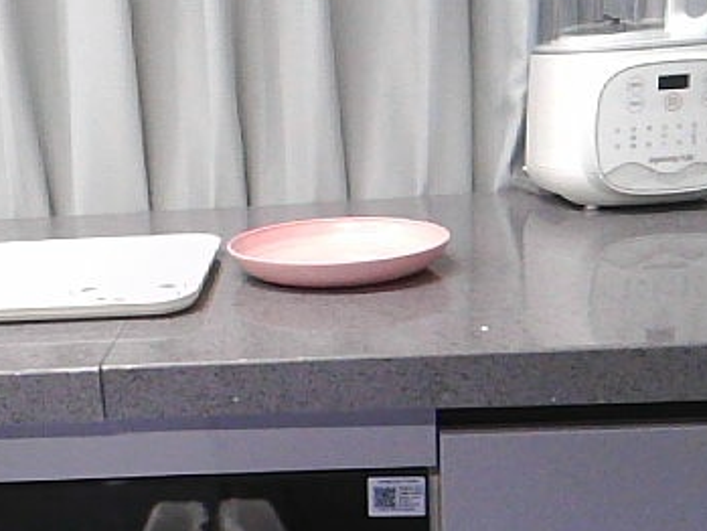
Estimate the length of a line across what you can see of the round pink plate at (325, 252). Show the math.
Real span ≈ 19.6 cm
Opposite edges: (229, 252), (440, 252)
Span in the image = 440 - 229 = 211 px
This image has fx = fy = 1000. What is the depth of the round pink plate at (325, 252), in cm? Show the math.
Distance = focal length × real span / span in the image = 1000 × 19.6 / 211 = 92.9 cm
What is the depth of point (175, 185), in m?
1.318
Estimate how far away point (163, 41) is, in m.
1.264
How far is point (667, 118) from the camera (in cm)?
102.4
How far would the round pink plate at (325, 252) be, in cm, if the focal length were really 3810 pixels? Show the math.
Distance = focal length × real span / span in the image = 3810 × 19.6 / 211 = 353.9 cm
